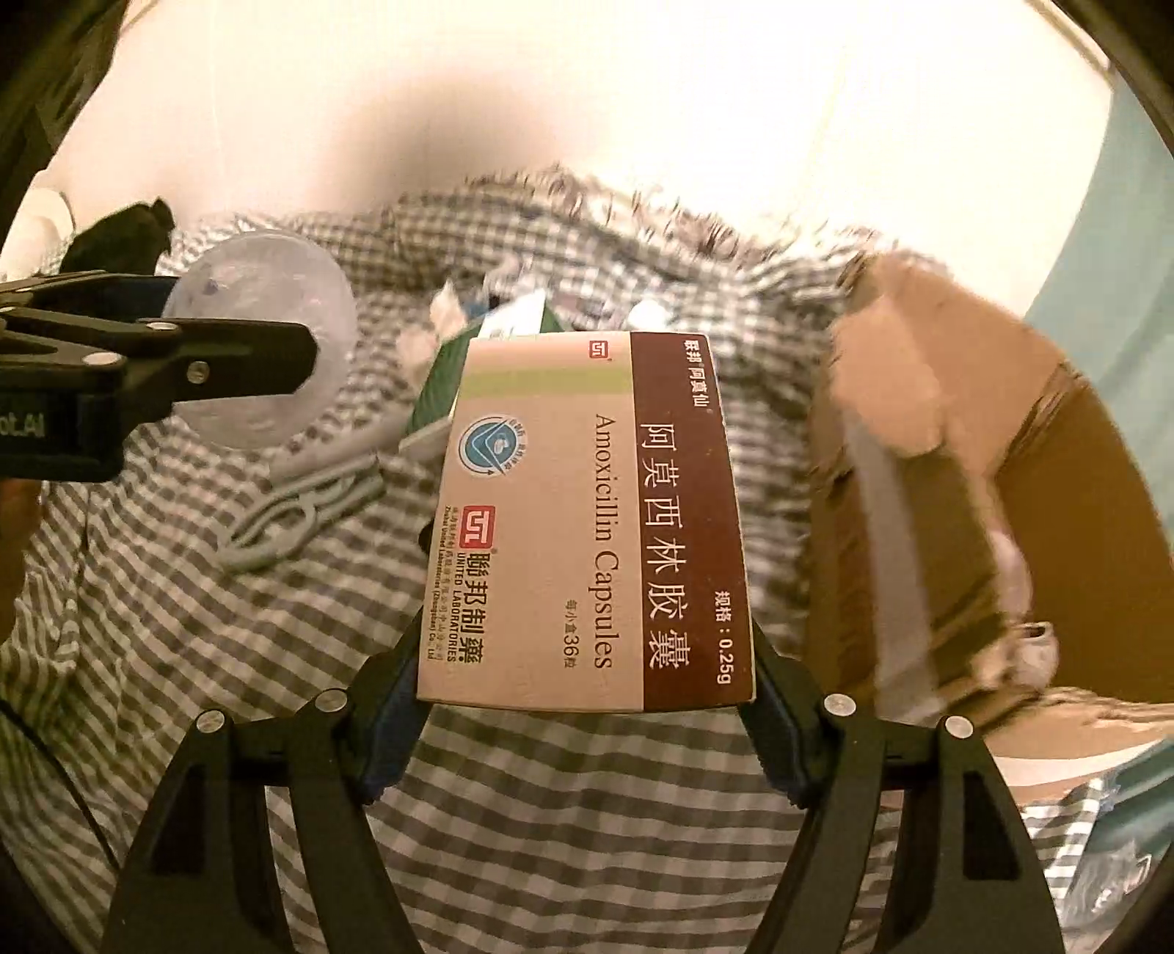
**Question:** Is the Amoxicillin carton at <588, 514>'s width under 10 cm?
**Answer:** Yes

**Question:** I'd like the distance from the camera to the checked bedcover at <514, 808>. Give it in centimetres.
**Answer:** 14.3 cm

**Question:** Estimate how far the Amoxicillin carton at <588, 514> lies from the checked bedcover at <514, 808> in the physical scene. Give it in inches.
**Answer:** 5.2 in

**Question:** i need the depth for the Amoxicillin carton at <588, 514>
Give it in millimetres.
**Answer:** 89 mm

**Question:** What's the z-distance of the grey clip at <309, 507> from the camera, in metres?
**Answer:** 0.214 m

